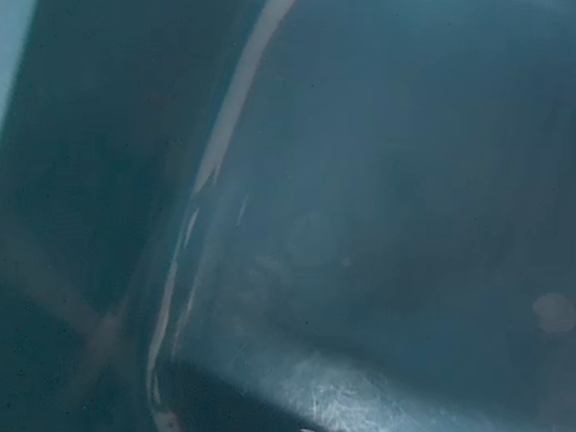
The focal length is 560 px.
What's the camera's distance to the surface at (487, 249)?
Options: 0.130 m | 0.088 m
0.130 m
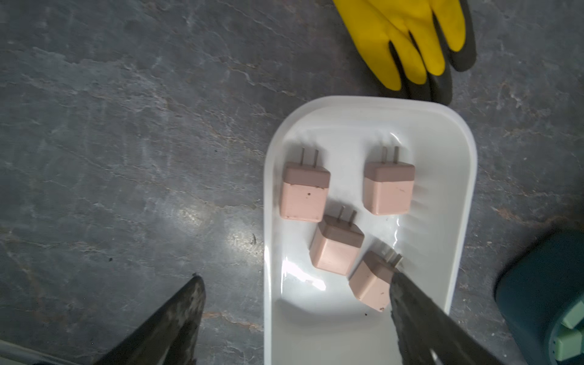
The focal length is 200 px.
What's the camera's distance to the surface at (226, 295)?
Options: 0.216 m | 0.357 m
0.216 m
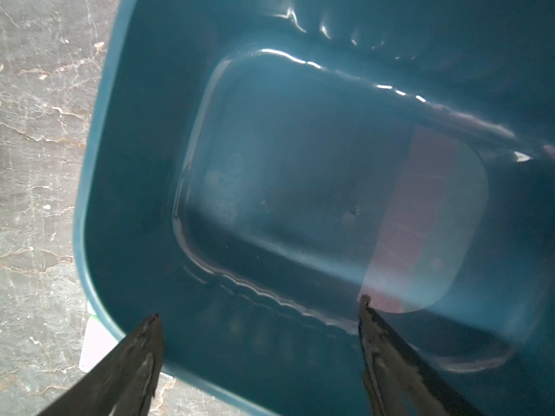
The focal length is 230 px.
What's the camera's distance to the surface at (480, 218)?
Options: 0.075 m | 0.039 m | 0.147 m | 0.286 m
0.147 m
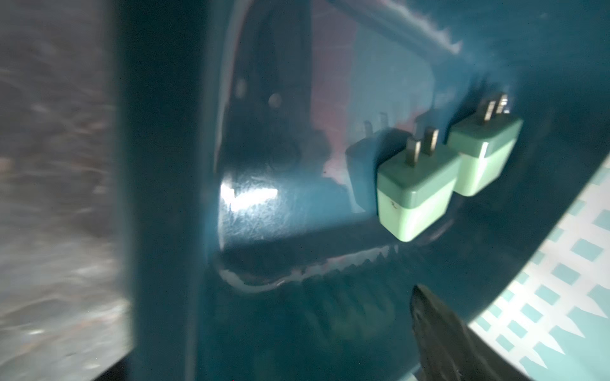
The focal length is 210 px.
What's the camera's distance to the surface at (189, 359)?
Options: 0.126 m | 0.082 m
0.082 m
